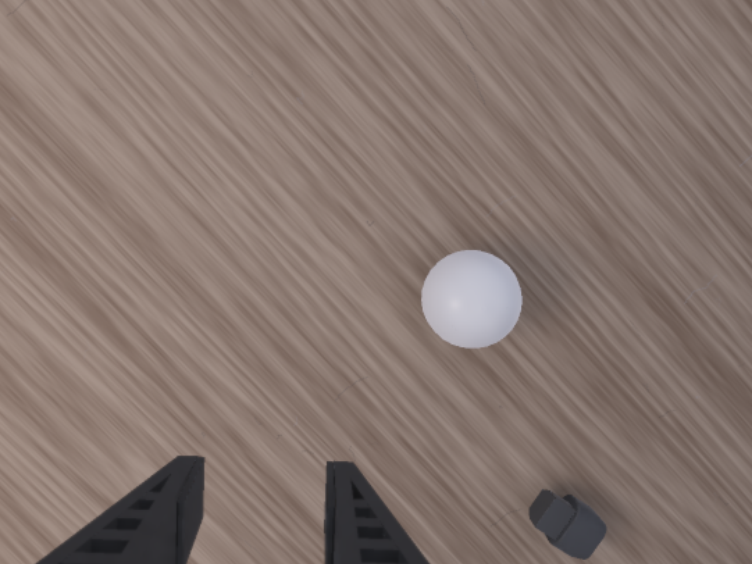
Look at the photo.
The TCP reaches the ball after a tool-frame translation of 7.4 cm to the right, 2.1 cm up and 13.1 cm forward.
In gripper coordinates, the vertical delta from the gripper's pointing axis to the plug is 8.8 cm down.
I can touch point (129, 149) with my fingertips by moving 7.5 cm to the left, 8.4 cm up and 16.8 cm forward.
